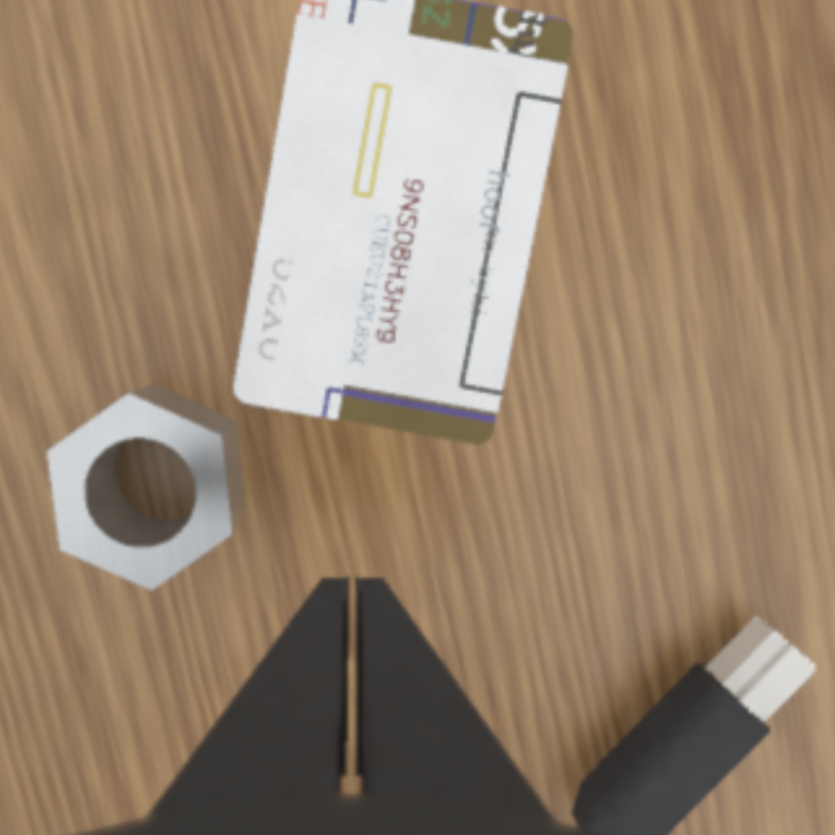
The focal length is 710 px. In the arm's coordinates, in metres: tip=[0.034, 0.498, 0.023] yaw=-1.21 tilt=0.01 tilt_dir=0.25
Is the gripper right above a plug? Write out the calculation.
Plug: pixel (690, 740)
Going straight down, the gripper lands at: (352, 551)
Gap right in the picture ≈ 0.066 m
Gap up in the picture ≈ -0.031 m
Picture right, in the arm's axes = (cos(yaw), sin(yaw)) = (cos(-1.21), sin(-1.21)) = (0.353, -0.936)
Picture up, in the arm's axes = (-sin(yaw), cos(yaw)) = (0.936, 0.353)
Move = gap right · picture right + gap up · picture up = 0.066 · (0.353, -0.936) + (-0.031) · (0.936, 0.353) = (-0.006, -0.073) m
Goal = tip + move = (0.034, 0.498) + (-0.006, -0.073) = (0.028, 0.425) m
Length of the move = √((-0.006)² + (-0.073)²) = 0.073 m
Lined up (within 0.02 m)? 0.073 ≥ 0.02, so no
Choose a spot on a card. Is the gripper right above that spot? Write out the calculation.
Card: pixel (401, 206)
Going straight down, the gripper lands at: (352, 551)
Gap right in the picture ≈ 0.009 m
Gap up in the picture ≈ 0.071 m
Picture right, in the arm's axes = (cos(yaw), sin(yaw)) = (cos(-1.21), sin(-1.21)) = (0.353, -0.936)
Picture up, in the arm's axes = (-sin(yaw), cos(yaw)) = (0.936, 0.353)
Move = gap right · picture right + gap up · picture up = 0.009 · (0.353, -0.936) + 0.071 · (0.936, 0.353) = (0.070, 0.017) m
Goal = tip + move = (0.034, 0.498) + (0.070, 0.017) = (0.104, 0.515) m
Length of the move = √(0.070² + 0.017²) = 0.072 m
Lined up (within 0.02 m)? 0.072 ≥ 0.02, so no
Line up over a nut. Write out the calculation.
Nut: pixel (107, 513)
Going straight down, the gripper lands at: (352, 551)
Gap right in the picture ≈ -0.048 m
Gap up in the picture ≈ 0.011 m
Picture right, in the arm's axes = (cos(yaw), sin(yaw)) = (cos(-1.21), sin(-1.21)) = (0.353, -0.936)
Picture up, in the arm's axes = (-sin(yaw), cos(yaw)) = (0.936, 0.353)
Move = gap right · picture right + gap up · picture up = -0.048 · (0.353, -0.936) + 0.011 · (0.936, 0.353) = (-0.007, 0.049) m
Goal = tip + move = (0.034, 0.498) + (-0.007, 0.049) = (0.027, 0.547) m
Length of the move = √((-0.007)² + 0.049²) = 0.049 m
Lined up to begin with (within 0.02 m)? 0.049 ≥ 0.02, so no
